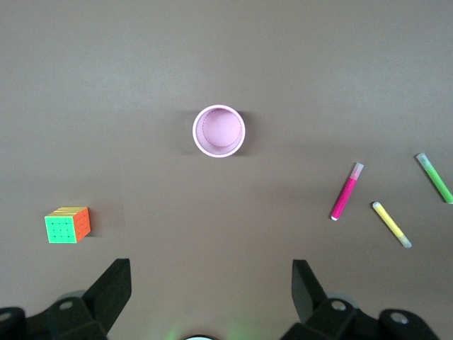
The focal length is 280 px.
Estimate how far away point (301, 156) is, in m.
0.58
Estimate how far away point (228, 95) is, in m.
0.55
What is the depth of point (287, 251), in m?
0.63
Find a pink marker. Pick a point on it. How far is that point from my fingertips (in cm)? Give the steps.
Where the fingertips would meet: at (211, 276), depth: about 16.4 cm
Pink marker: at (347, 191), depth: about 58.2 cm
Ahead = object depth - fingertip depth = 58.2 - 16.4 = 41.8 cm
Right of the fingertips: about 26.3 cm
Down from the fingertips: about -2.3 cm
Total distance = sqrt(ahead^2 + right^2 + down^2) = sqrt(41.8^2 + 26.3^2 + (-2.3)^2) = 49.4 cm
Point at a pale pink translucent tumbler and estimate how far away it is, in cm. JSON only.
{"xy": [219, 127], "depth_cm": 55.9}
